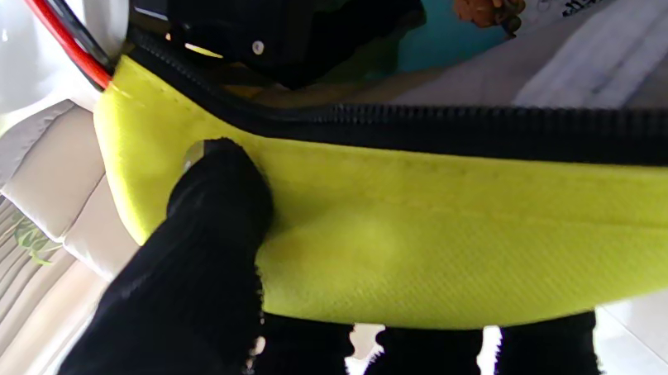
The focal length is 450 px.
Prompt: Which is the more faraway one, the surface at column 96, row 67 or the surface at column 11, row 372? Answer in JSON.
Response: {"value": "surface at column 11, row 372"}

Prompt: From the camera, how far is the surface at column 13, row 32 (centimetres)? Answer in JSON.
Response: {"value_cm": 11.9}

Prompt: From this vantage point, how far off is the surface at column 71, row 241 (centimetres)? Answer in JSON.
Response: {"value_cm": 64.9}

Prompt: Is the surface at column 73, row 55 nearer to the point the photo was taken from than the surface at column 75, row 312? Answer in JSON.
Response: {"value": true}

